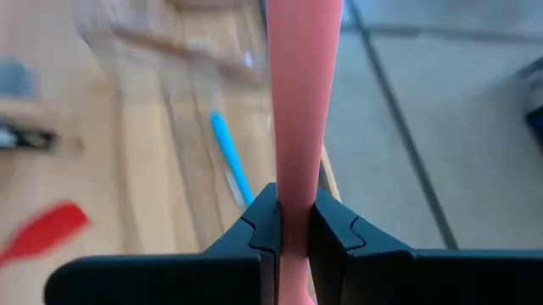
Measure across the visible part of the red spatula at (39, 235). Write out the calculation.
Actual span ≈ 3.7 cm
Edge pixels: (29, 220), (48, 249)
Span in pixels = √((48 - 29)² + (249 - 220)²) = 35 px
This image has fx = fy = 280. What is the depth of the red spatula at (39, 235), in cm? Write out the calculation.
Distance from the camera = focal length × actual span / span in pixels = 280 × 3.7 / 35 = 29.6 cm
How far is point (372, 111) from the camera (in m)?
1.697
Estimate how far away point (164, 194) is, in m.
0.331
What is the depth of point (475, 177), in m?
1.718
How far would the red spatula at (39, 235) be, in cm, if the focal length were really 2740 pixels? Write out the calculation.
Distance from the camera = focal length × actual span / span in pixels = 2740 × 3.7 / 35 = 289.7 cm
